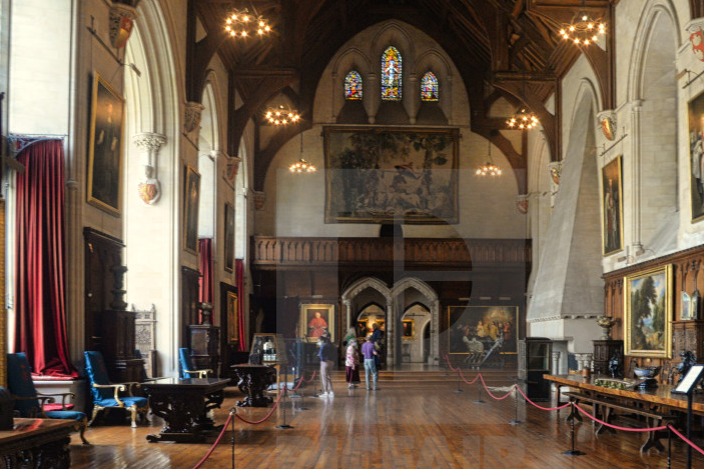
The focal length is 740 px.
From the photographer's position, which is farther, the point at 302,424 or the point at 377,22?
the point at 377,22

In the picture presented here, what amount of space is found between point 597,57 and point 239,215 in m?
10.4

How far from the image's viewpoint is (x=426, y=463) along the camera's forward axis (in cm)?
615

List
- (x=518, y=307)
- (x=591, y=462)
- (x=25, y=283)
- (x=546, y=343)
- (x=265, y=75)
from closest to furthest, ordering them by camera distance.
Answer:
(x=591, y=462)
(x=25, y=283)
(x=546, y=343)
(x=265, y=75)
(x=518, y=307)

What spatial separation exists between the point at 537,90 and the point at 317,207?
23.1 ft

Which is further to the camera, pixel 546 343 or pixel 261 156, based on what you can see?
pixel 261 156

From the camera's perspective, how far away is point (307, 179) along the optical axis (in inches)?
846

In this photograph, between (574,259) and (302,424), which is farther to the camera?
(574,259)

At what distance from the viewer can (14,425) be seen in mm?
4227

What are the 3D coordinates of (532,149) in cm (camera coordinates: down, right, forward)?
(-244, 519, 2108)

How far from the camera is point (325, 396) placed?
1254cm

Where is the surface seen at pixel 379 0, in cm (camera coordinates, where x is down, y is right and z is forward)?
(-683, 82, 2199)

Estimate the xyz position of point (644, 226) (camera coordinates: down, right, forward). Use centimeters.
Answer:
(-14, 491, 1211)

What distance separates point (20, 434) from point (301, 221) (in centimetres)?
1755

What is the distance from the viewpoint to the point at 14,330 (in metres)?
8.21

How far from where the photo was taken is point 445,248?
2023cm

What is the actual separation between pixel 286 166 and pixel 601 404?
1528 centimetres

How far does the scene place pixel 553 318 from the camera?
46.7 ft

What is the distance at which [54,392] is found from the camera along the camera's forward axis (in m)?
8.03

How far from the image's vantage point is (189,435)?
7569mm

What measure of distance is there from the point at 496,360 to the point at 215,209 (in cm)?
899

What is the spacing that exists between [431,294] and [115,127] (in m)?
12.0

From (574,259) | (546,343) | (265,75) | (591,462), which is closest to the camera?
(591,462)
